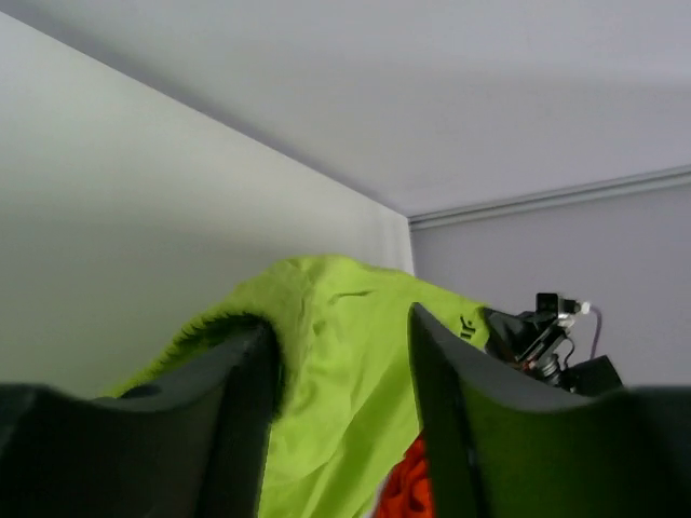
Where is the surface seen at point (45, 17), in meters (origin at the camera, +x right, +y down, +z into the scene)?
(-0.161, -0.127, 0.213)

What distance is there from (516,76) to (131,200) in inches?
12.31

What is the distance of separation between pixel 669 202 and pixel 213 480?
956 mm

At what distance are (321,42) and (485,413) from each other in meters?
0.264

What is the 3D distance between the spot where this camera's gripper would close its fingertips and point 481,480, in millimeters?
89

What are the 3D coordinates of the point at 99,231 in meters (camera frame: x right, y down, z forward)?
(-0.145, -0.017, 0.234)

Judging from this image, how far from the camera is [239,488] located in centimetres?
8.5

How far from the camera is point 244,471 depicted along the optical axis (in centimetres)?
9.0

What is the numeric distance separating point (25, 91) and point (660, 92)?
532mm

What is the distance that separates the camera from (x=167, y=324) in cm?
26.9

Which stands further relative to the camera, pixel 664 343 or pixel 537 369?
pixel 664 343

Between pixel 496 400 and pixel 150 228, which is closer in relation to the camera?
pixel 496 400

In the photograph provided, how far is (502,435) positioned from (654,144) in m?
0.718

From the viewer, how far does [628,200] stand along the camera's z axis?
0.804 metres

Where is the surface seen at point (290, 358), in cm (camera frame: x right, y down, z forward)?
(-1.9, 3.1, 13.1)

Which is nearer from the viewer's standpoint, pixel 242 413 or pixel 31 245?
pixel 242 413

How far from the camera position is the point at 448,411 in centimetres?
8.4

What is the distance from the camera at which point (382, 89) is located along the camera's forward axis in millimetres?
334

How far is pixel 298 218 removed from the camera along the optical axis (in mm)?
446

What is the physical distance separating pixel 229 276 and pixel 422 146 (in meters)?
0.277

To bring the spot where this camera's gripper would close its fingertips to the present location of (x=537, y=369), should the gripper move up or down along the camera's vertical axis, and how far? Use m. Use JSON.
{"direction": "down", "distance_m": 0.127}

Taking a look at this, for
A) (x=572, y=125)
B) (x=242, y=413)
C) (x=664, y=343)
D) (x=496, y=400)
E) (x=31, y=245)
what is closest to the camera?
(x=496, y=400)

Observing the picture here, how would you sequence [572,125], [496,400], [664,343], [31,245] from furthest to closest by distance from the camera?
[664,343], [572,125], [31,245], [496,400]

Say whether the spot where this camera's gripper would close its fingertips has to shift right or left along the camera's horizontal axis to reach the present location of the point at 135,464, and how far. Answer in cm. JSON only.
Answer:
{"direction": "left", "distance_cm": 2.4}

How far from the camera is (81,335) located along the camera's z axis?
216 mm

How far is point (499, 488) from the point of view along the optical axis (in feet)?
0.199

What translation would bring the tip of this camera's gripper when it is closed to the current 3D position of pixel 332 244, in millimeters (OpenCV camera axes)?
(-23, -38, 365)
